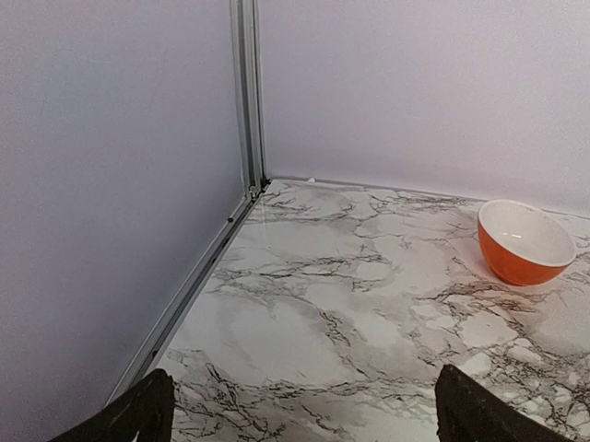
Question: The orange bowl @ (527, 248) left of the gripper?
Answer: No

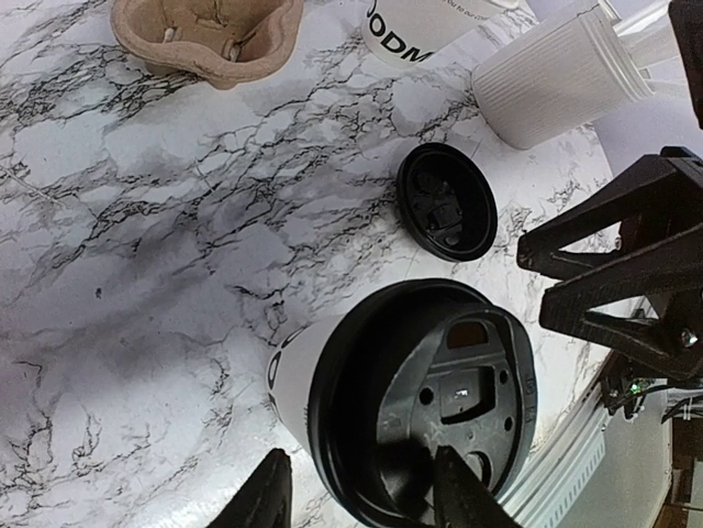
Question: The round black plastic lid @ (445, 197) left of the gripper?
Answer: No

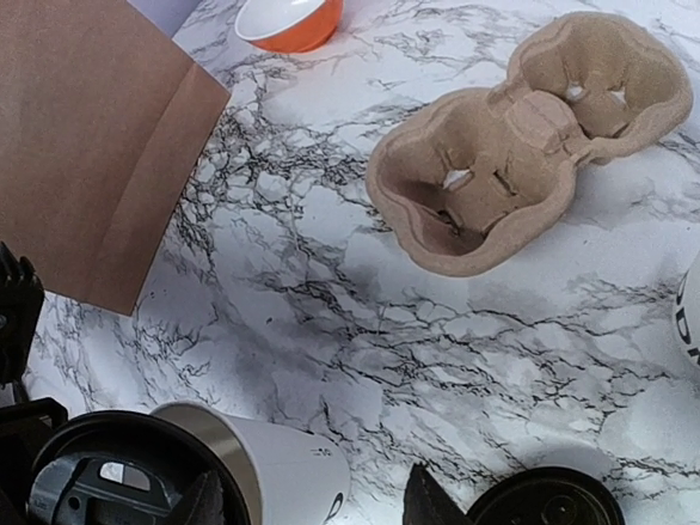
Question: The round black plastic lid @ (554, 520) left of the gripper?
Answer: No

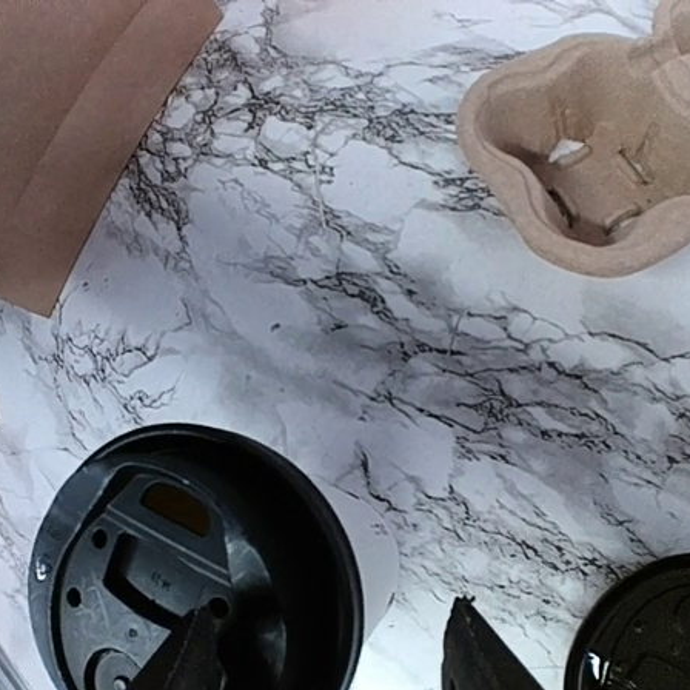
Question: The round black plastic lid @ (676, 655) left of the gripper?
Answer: No

